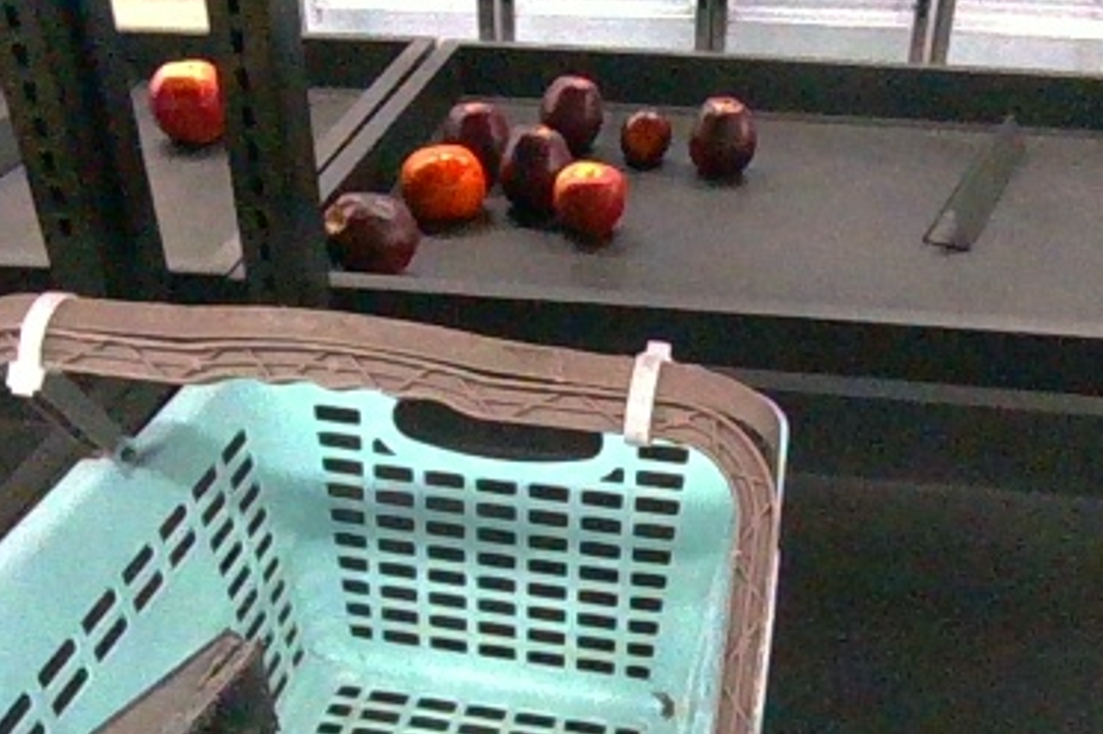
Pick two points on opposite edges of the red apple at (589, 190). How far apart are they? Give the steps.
Physical size ≈ 7.3 cm
Edge pixels: (589, 164), (589, 238)
Size in pixels = 238 - 164 = 74 px
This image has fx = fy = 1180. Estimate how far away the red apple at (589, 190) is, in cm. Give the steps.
Distance = focal length * physical size / size in pixels = 1180 * 7.3 / 74 = 116.4 cm
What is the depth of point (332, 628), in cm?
65.4
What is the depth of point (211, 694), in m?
0.087
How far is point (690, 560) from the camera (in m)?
0.593
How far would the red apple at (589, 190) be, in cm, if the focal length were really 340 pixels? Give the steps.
Distance = focal length * physical size / size in pixels = 340 * 7.3 / 74 = 33.5 cm
